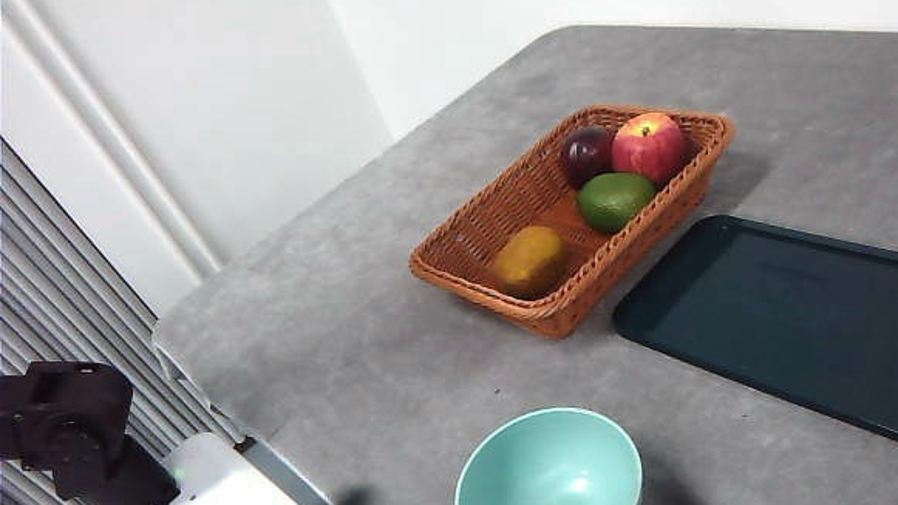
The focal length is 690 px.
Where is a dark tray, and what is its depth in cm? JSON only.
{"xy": [867, 335], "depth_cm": 49.5}
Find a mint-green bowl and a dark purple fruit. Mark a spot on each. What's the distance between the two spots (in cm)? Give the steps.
Mint-green bowl: at (547, 498), depth ≈ 47.3 cm
Dark purple fruit: at (585, 153), depth ≈ 68.0 cm
Gap across the image ≈ 29.3 cm
Depth gap = 68.0 - 47.3 = 20.7 cm
Total distance = √(gap across the image² + depth gap²) = √(29.3² + 20.7²) = 35.9 cm
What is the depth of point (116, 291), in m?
1.434
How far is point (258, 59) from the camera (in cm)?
145.7
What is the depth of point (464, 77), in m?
1.370
